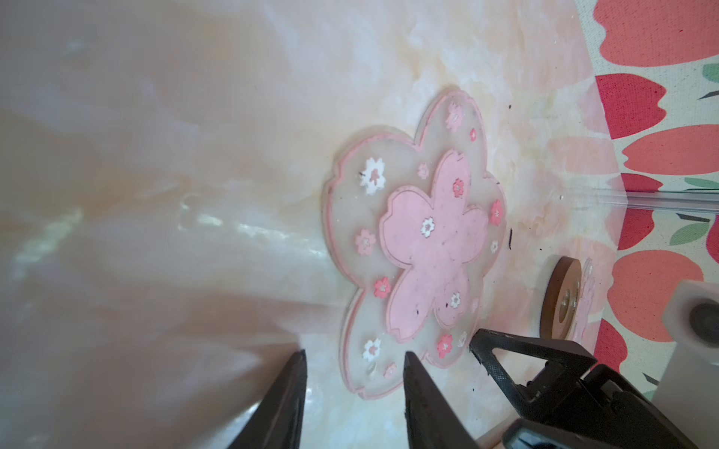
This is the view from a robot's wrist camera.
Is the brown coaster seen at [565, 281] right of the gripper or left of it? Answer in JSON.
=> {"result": "right"}
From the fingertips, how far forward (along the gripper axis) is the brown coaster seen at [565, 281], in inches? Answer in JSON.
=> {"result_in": 6.4}
